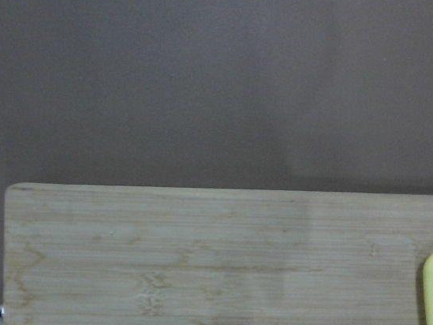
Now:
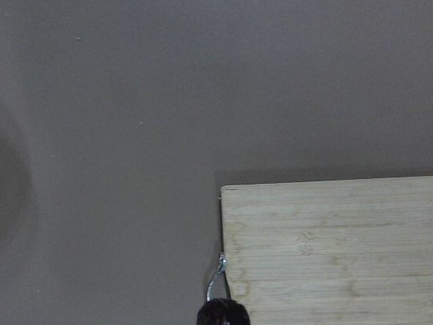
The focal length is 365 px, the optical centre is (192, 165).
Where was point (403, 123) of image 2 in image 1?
[328, 103]
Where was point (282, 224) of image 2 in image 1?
[111, 258]
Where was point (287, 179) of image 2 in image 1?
[134, 180]
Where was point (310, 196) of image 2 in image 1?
[162, 210]
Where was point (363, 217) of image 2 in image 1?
[251, 254]
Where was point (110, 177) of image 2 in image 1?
out of view
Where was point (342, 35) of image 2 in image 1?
out of view
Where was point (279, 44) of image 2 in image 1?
out of view
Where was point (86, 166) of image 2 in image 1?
out of view
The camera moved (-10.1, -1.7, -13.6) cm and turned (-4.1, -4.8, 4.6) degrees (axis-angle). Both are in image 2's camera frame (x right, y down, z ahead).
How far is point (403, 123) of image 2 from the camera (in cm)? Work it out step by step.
In image 1: (328, 103)
Lens distortion: small
Corrected for the turn = (328, 103) rotated by (4.1, 4.8, -4.6) degrees = (360, 60)
Shift in y = 60 - 123 = -63 px
Pixels from centre = 60 - 165 = -105 px
Depth = (focal length * move down - pixels from centre * move ahead) / shift = (365 * (-1.7) - (-105) * (-13.6)) / (-63) = (-620.5 - 1428) / (-63) = -2048.5 / (-63) = 32.5 cm
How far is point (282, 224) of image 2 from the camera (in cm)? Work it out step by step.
In image 1: (111, 258)
Lens distortion: small
Corrected for the turn = (111, 258) rotated by (4.1, 4.8, -4.6) degrees = (150, 234)
Shift in x = 150 - 282 = -132 px
Pixels from centre = 150 - 192 = -42 px
Depth = (focal length * move right - pixels from centre * move ahead) / shift = (365 * (-10.1) - (-42) * (-13.6)) / (-132) = (-3686.5 - 571.2) / (-132) = -4257.7 / (-132) = 32.3 cm
